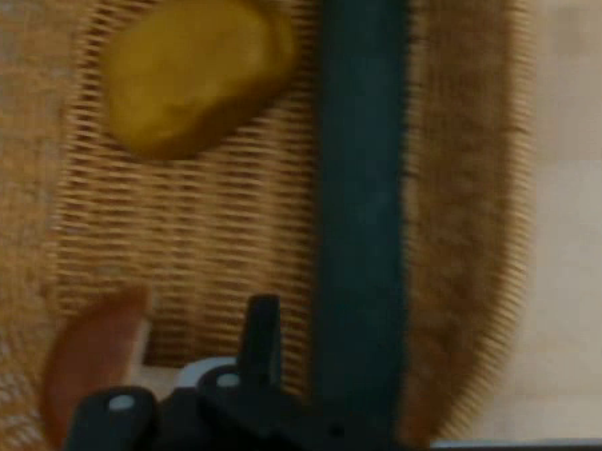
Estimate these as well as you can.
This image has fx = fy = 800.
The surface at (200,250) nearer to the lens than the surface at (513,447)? No
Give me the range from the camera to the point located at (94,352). 30.1 cm
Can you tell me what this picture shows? A dark gripper reaches into a woven basket holding a yellow-brown lump, a long dark green item and a reddish-brown rounded piece.
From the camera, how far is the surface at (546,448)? 11.8 cm
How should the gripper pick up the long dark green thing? Grip it across its narrow width, near the middle, and lift it gently so it stays balanced.
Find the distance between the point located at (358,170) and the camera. 30.5 cm
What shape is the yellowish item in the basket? It is a rounded, slightly uneven oblong lump.
